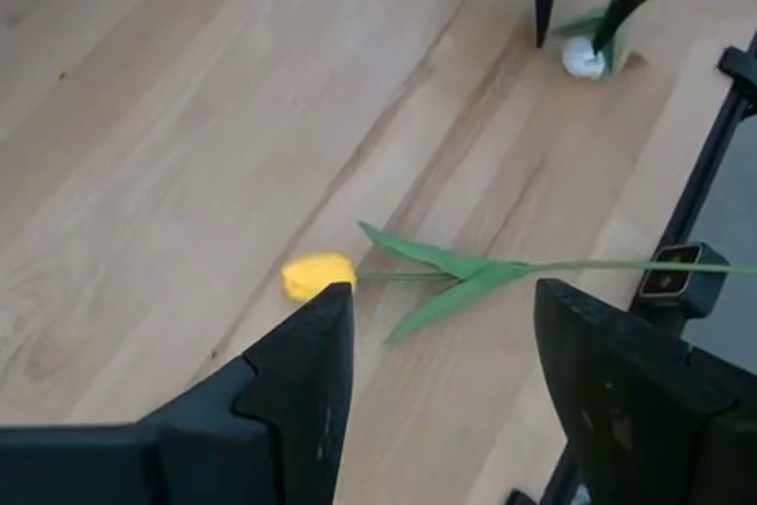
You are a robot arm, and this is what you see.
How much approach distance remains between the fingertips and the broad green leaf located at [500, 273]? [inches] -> 10.2 inches
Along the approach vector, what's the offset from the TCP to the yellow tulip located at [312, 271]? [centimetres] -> 21.1 centimetres
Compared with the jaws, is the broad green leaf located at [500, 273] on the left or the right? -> right
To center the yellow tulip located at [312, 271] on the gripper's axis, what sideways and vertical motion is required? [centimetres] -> left: 5.7 centimetres / down: 10.2 centimetres
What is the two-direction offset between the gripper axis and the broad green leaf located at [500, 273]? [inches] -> right: 2.7 inches / down: 5.0 inches
